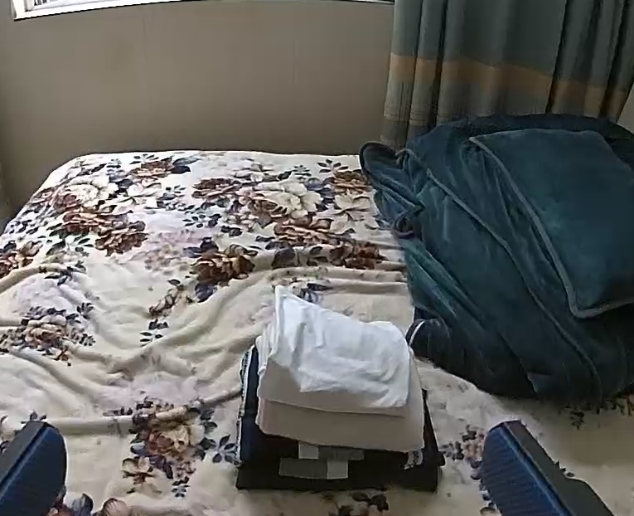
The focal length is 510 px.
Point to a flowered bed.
(133, 292)

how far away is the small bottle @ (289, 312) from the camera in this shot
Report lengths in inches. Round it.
Small bottle not visible.

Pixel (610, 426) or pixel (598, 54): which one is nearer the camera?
Pixel (610, 426).

